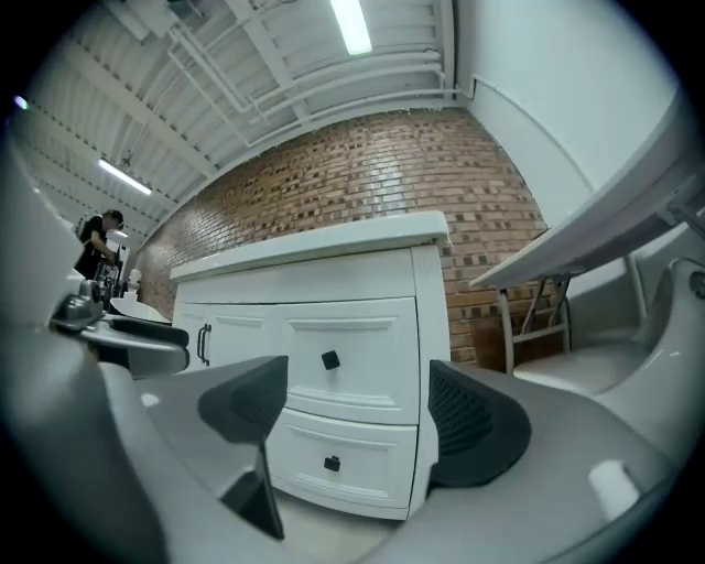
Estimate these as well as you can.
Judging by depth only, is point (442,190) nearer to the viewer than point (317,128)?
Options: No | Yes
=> Yes
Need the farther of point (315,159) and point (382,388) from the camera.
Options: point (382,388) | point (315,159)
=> point (315,159)
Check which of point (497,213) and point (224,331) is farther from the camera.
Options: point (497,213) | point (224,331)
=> point (497,213)
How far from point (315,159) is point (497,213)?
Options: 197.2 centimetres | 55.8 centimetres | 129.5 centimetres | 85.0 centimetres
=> 129.5 centimetres
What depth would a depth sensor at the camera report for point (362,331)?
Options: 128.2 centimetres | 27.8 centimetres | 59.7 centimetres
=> 27.8 centimetres
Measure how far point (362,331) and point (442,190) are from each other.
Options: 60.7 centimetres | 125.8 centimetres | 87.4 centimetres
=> 87.4 centimetres
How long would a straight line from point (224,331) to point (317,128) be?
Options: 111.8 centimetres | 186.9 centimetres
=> 186.9 centimetres
